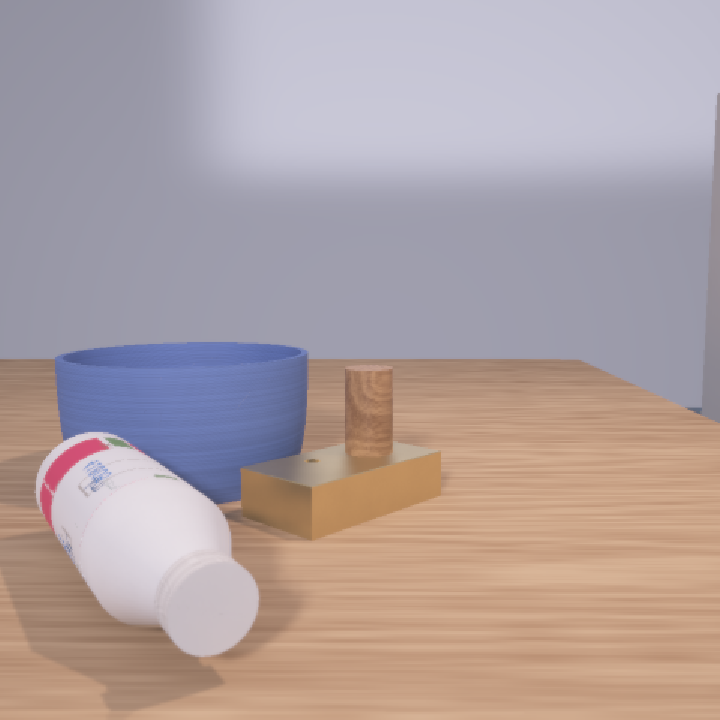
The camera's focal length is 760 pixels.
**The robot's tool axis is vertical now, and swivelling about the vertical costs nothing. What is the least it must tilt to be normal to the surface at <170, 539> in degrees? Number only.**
28

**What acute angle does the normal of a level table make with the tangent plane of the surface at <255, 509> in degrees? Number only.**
0

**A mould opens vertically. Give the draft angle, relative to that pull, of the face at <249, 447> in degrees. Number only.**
8

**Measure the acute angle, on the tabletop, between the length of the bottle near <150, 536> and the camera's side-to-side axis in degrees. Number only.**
59

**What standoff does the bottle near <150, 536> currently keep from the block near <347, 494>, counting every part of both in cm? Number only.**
5

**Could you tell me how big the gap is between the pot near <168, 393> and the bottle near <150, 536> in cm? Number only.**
2

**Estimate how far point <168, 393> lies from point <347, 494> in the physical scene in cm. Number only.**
11

